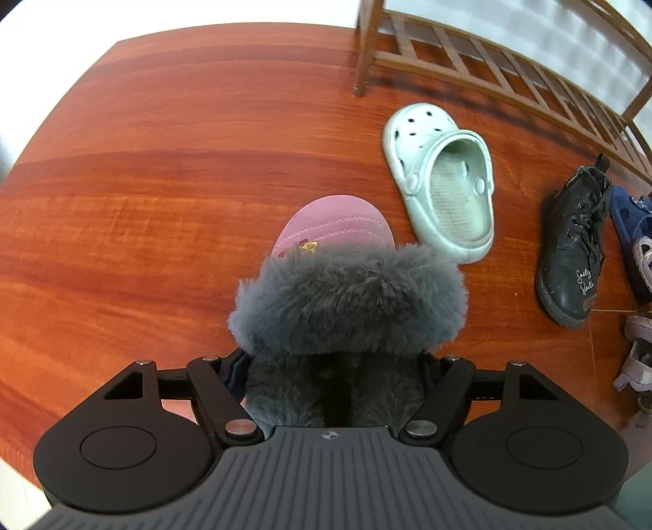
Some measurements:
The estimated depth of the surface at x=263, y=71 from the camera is 0.33 metres.
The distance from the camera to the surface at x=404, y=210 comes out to 0.26 metres.
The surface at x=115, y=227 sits 0.22 metres from the camera.
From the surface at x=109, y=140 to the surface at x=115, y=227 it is 0.14 metres.
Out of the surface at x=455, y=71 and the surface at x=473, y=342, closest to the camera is the surface at x=473, y=342.
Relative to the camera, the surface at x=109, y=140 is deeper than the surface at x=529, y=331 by 0.04 metres.
